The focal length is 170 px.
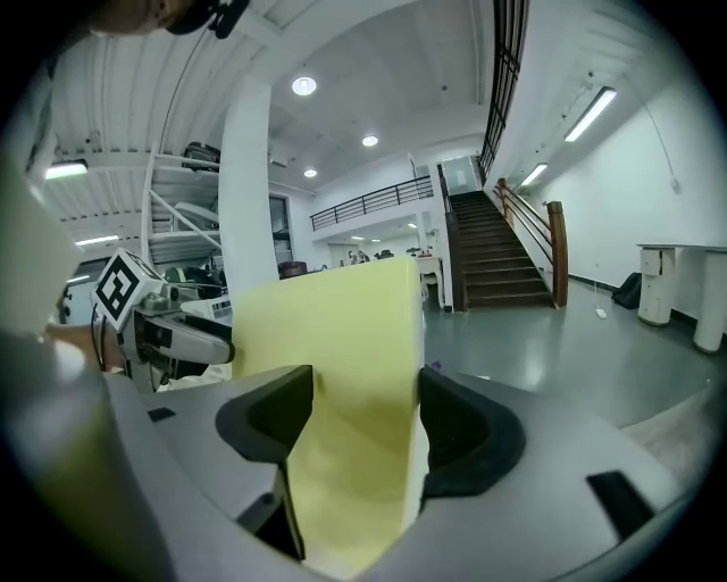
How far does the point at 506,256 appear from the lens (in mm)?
2405

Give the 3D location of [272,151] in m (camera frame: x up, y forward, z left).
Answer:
(4.731, 4.798, 3.348)

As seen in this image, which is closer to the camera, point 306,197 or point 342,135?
point 342,135

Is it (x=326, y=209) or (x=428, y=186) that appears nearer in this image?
(x=428, y=186)

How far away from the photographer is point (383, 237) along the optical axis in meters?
7.062

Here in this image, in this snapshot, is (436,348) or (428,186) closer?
(436,348)

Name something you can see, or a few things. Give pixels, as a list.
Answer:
- folder (342,376)

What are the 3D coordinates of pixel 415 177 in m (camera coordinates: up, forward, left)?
(4.041, 5.814, -1.878)

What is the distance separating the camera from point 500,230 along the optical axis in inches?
115.41

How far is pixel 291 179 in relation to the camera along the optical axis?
6581mm

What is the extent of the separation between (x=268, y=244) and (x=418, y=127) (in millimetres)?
6741

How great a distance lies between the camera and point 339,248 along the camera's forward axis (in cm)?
782.5

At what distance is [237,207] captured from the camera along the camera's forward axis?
776mm

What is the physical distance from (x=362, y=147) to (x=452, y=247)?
5.968 m

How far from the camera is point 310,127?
4.336m

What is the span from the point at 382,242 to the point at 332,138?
445.5 cm

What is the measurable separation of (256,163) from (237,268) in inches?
26.47

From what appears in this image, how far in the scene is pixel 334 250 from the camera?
7934 millimetres
